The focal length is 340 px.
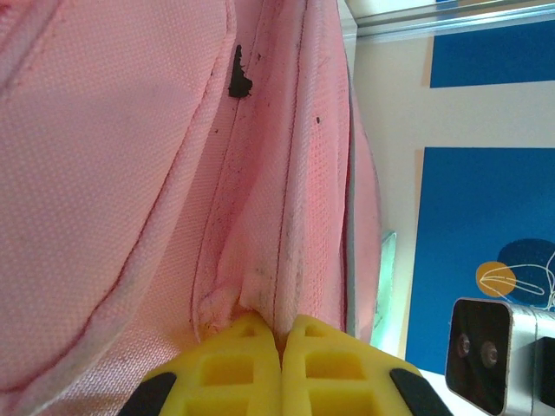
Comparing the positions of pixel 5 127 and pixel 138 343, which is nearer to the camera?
pixel 5 127

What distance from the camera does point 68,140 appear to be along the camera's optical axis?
0.220ft

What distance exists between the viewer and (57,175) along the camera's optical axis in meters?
0.066

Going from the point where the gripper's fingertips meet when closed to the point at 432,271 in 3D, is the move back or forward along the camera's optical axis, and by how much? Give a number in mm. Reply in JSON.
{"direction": "forward", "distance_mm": 534}

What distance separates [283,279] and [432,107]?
647 mm

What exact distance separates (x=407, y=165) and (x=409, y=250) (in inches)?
6.28

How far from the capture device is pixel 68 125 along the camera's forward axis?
0.221 ft

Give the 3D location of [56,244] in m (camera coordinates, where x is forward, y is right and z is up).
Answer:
(0.066, -0.043, -0.007)

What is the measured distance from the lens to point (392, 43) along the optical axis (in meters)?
0.658

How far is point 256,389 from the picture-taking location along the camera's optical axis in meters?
0.059

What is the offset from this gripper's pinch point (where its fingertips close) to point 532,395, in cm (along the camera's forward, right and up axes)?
(2.7, 9.0, -3.2)

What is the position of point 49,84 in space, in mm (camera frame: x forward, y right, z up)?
(65, -44, 24)

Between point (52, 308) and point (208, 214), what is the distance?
2.05 inches

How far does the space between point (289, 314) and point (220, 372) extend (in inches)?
0.78

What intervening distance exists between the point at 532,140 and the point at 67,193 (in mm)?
687

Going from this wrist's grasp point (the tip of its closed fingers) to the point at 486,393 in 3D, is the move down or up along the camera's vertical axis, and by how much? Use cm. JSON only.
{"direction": "down", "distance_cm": 4.0}

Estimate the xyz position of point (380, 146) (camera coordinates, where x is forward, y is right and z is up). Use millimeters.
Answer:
(667, 200, 120)

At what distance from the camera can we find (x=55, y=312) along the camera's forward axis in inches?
2.57

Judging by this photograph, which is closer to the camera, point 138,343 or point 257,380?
point 257,380

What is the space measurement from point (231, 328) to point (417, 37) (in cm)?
71.2

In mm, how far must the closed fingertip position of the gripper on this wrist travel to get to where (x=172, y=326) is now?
33

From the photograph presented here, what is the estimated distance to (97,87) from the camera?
7.2cm

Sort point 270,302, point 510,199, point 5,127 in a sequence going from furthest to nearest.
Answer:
point 510,199 > point 270,302 > point 5,127

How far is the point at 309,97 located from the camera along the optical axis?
0.091 meters

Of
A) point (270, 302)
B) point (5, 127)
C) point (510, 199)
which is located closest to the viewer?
point (5, 127)

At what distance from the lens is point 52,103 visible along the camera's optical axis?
0.066 metres

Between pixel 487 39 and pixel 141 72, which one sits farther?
pixel 487 39
